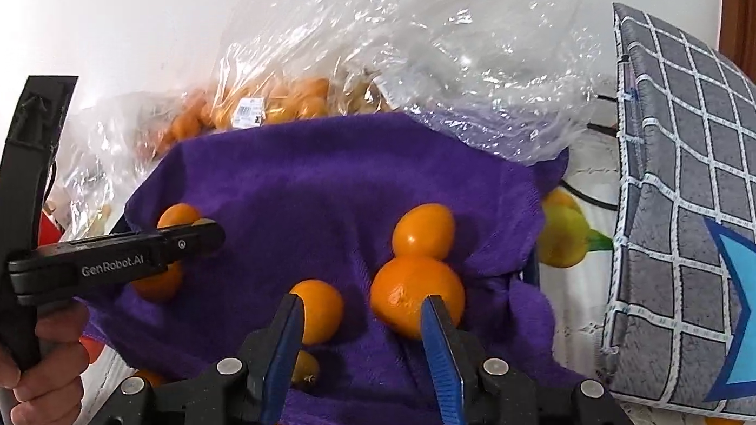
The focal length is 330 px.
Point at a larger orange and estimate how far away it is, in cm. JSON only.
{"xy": [405, 280], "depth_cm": 14.1}
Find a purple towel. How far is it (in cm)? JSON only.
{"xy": [306, 200], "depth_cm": 25.1}
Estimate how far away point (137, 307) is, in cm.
21.4
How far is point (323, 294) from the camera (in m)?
0.158
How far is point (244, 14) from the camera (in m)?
0.326
